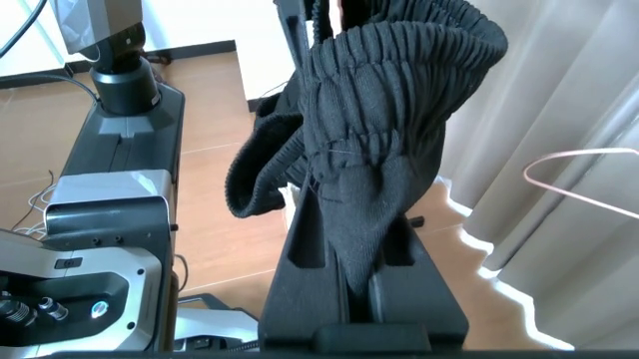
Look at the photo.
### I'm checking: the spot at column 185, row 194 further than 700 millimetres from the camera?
Yes.

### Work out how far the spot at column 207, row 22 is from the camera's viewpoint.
About 252.1 centimetres.

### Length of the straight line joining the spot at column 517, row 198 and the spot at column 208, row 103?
About 190.4 centimetres.

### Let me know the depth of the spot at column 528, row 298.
About 123.7 centimetres.

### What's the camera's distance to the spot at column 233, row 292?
About 131.6 centimetres.

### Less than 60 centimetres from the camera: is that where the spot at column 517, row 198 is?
No.

